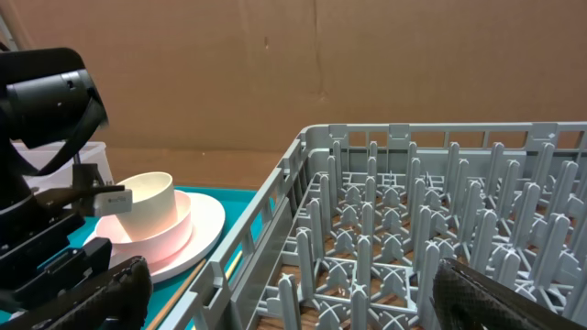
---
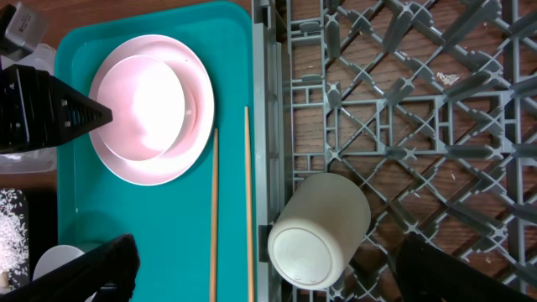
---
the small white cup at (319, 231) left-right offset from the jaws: 4 centimeters to the right.
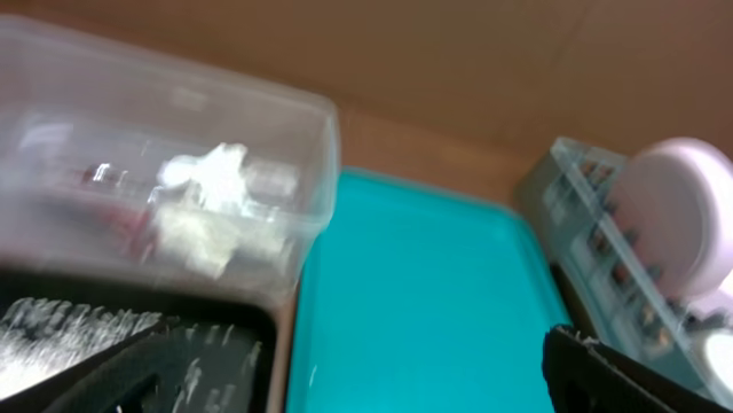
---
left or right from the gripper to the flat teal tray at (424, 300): Right.
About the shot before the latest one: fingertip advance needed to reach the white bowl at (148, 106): 27 centimeters.
